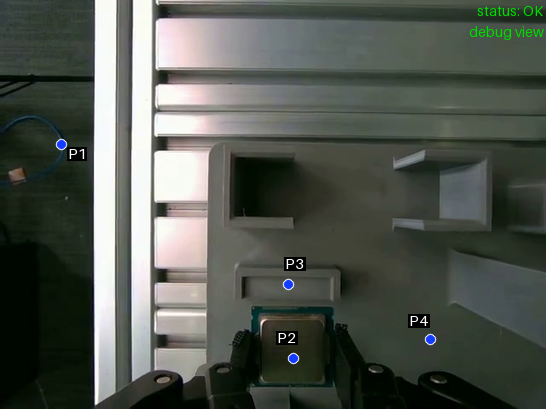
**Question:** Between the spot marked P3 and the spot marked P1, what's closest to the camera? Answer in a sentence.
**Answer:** Pretty sure it's the spot marked P3.

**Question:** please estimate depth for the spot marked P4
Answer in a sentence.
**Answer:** That's 197 millimeters.

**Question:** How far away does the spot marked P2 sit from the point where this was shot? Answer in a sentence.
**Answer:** I'd estimate 144 millimeters.

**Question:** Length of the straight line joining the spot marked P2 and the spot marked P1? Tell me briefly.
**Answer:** Around 1159 millimeters.

